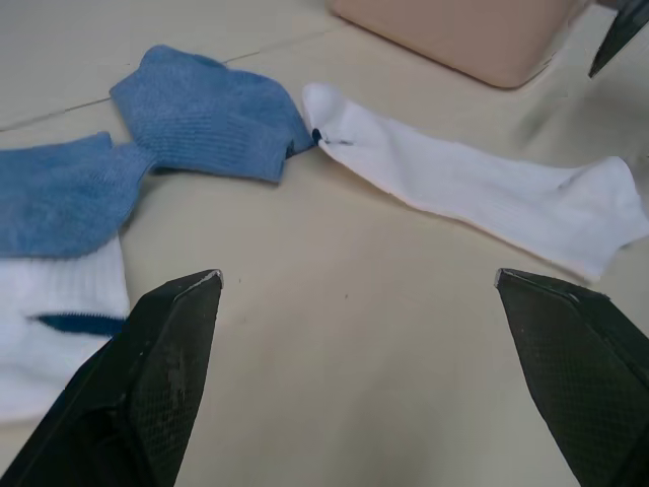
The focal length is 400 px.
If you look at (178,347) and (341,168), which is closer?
(178,347)

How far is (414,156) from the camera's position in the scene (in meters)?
0.265

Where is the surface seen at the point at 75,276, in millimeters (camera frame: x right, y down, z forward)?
(-100, 13, 158)

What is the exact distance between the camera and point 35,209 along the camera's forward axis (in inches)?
6.53

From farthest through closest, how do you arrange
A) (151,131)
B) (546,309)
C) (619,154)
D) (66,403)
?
(619,154), (151,131), (546,309), (66,403)

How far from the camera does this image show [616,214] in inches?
10.02

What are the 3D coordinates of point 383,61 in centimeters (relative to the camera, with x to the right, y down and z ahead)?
(5.3, -16.3, 35.6)

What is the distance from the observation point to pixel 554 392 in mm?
77

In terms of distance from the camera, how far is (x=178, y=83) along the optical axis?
240mm

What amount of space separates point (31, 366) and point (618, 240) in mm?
299

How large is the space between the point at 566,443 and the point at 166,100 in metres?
0.243

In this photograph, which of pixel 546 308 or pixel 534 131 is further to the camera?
pixel 534 131

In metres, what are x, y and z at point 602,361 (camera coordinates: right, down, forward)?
(0.045, 0.019, 0.064)

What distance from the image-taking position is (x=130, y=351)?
62mm

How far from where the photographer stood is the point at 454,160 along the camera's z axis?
0.884 feet

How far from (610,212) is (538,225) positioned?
5.9cm

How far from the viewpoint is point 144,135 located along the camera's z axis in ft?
0.716

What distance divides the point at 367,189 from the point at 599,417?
18.6cm

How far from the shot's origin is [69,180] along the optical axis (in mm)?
189

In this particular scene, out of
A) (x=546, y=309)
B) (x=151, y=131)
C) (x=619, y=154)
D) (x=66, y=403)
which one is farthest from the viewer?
(x=619, y=154)

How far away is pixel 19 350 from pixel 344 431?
0.391 feet

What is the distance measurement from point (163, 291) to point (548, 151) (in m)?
0.301

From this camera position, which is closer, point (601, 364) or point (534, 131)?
point (601, 364)
